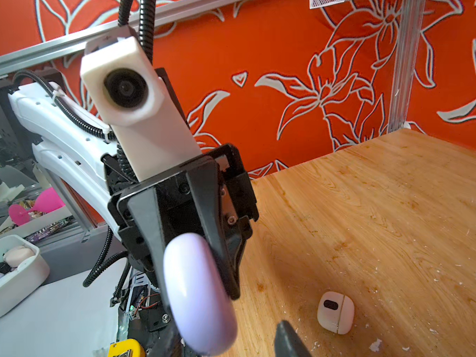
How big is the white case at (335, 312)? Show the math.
Real size ~ 5.1 cm
Edge pixels: (331, 331), (340, 293)
Size in pixels = sqrt((340 - 331)**2 + (331 - 293)**2) = 39 px
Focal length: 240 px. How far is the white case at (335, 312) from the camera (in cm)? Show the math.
Distance from the camera = focal length * real size / size in pixels = 240 * 5.1 / 39 = 31.4 cm
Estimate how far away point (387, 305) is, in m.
0.338
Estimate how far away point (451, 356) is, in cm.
27.6
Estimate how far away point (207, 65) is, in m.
0.598
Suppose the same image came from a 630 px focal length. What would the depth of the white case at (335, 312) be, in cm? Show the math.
Distance from the camera = focal length * real size / size in pixels = 630 * 5.1 / 39 = 82.4 cm
